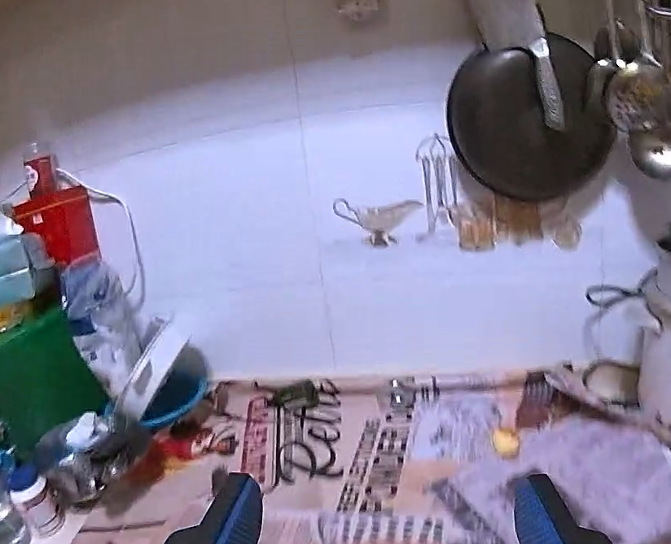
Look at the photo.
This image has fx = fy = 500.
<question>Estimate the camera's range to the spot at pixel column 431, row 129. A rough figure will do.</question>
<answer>Estimated at 27 in.</answer>
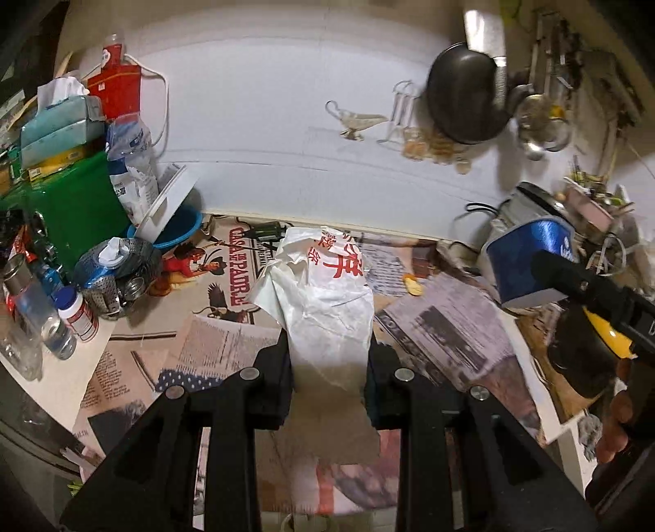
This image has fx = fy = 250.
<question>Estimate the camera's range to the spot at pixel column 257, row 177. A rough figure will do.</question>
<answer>Estimated at 21 in.</answer>
